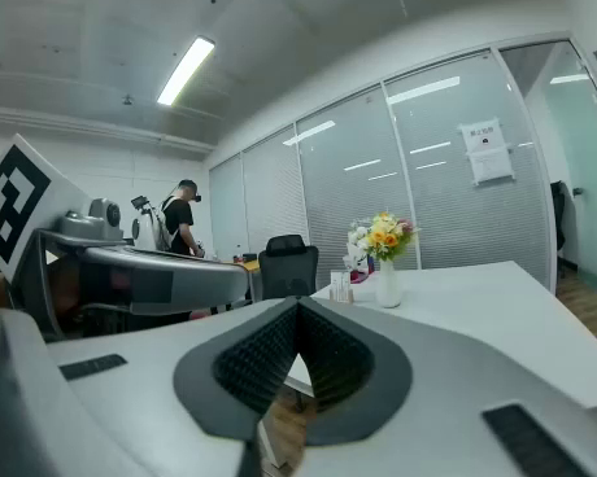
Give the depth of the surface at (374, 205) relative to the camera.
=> 66.5 inches
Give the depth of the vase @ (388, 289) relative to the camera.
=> 27.9 inches
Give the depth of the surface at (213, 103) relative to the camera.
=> 117.7 inches
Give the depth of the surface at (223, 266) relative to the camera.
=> 4.7 inches
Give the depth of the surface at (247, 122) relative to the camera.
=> 109.2 inches
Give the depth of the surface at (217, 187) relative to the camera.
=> 137.3 inches
